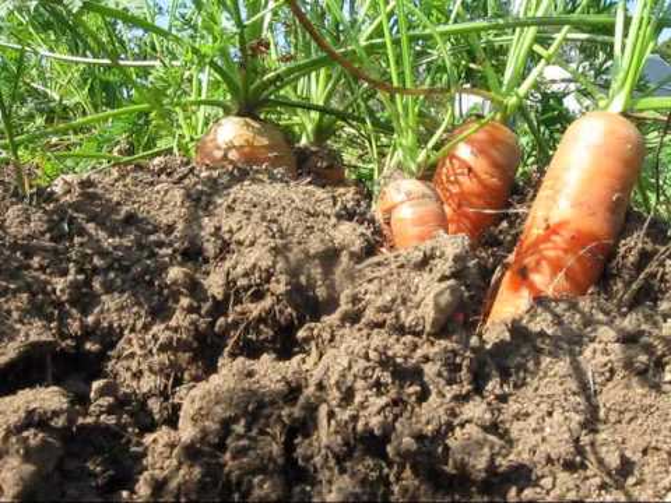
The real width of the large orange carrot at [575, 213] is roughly 0.038 m.
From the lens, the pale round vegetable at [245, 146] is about 0.556 m away.
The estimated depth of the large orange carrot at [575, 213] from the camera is 0.485 m.
